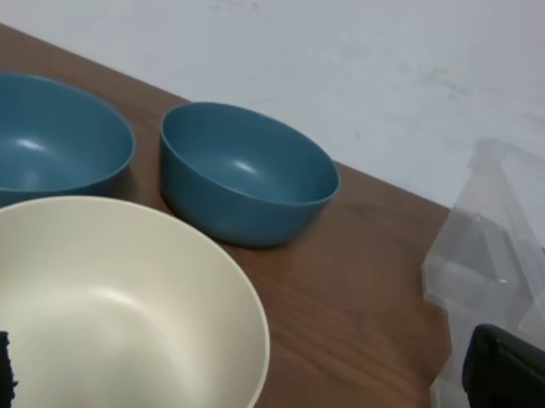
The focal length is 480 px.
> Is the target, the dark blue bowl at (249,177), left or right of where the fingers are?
right
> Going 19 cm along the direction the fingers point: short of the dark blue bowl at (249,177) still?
yes
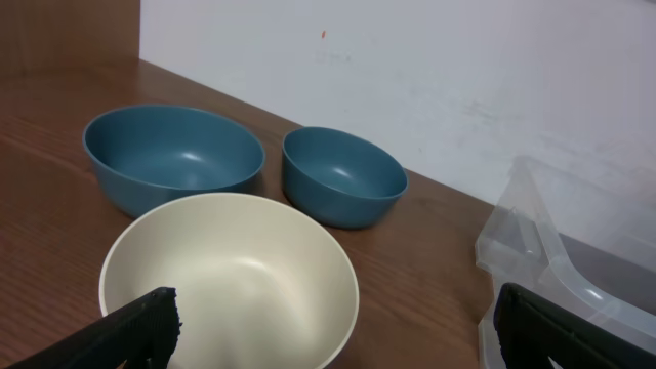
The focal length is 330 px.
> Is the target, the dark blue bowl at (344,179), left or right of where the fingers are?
right
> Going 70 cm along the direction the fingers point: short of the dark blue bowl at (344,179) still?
no
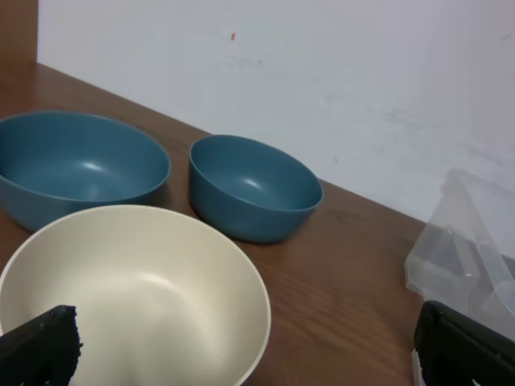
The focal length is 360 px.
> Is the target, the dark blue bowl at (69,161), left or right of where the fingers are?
left
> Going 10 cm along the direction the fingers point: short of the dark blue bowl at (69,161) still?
yes
